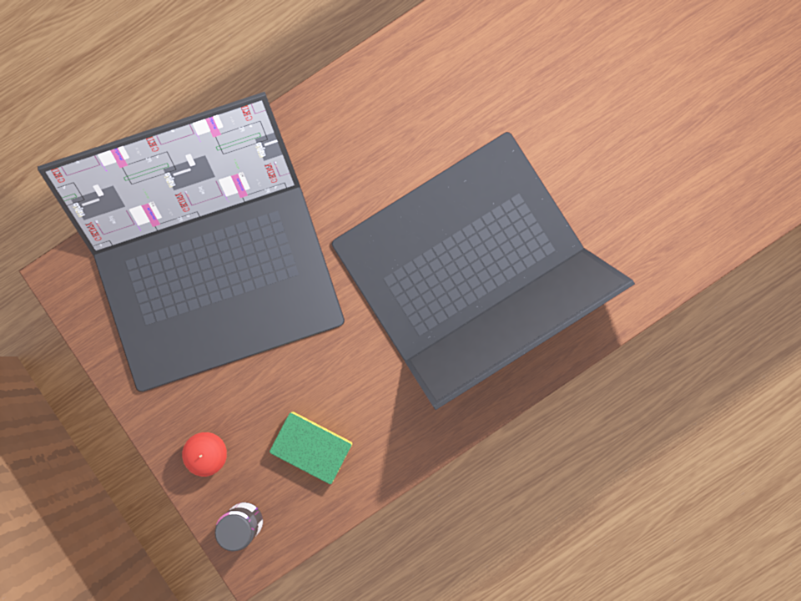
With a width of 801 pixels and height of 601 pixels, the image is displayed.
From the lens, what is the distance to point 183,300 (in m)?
1.996

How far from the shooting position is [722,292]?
2724 millimetres

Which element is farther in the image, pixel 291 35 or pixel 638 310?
pixel 291 35

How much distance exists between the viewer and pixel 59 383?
8.911 feet

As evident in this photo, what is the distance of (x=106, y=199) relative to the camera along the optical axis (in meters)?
1.907

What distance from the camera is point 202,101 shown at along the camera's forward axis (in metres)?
2.746

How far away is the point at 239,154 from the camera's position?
191.0 centimetres

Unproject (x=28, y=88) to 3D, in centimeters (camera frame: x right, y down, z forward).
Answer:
(-83.7, -47.8, 274.8)

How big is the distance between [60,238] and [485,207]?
3.799 ft

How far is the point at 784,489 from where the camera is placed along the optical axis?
2.703 m

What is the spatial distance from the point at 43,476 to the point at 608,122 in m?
1.273

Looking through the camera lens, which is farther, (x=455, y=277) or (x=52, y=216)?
(x=52, y=216)

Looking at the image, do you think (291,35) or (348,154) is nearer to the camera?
(348,154)

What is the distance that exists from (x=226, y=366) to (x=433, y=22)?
0.666m

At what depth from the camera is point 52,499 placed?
7.697 feet

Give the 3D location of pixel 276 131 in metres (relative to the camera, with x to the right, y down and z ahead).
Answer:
(-0.192, -0.262, 1.892)

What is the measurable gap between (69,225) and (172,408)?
889 mm

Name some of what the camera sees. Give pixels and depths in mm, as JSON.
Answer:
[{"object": "jar", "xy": [239, 527], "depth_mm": 1848}, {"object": "laptop", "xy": [475, 270], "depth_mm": 1998}]
